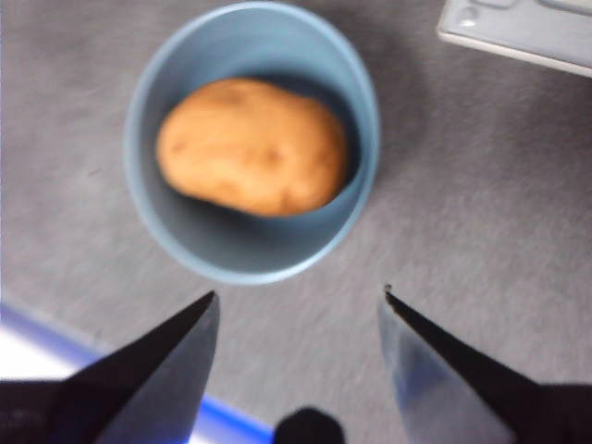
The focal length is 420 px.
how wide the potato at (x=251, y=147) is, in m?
0.058 meters.
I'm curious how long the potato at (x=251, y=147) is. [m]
0.087 meters.
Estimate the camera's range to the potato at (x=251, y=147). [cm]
17.6 centimeters.
